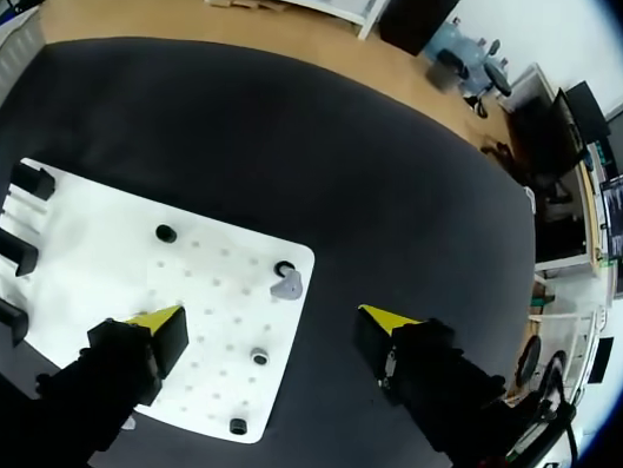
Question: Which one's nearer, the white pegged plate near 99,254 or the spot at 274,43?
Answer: The white pegged plate near 99,254.

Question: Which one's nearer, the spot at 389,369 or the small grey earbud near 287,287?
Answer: The spot at 389,369.

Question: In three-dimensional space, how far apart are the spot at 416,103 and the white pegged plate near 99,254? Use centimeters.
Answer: 165.7 cm.

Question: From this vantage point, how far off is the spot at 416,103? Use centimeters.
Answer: 131.0 cm.

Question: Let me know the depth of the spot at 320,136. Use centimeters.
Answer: 19.8 cm.

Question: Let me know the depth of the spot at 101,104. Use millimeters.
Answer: 147 mm.

